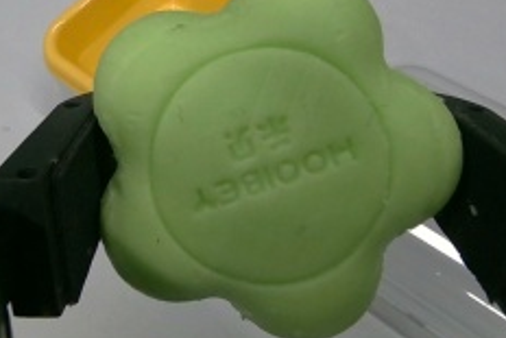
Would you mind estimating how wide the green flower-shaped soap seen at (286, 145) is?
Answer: 54 mm
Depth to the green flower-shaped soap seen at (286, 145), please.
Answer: 72 mm
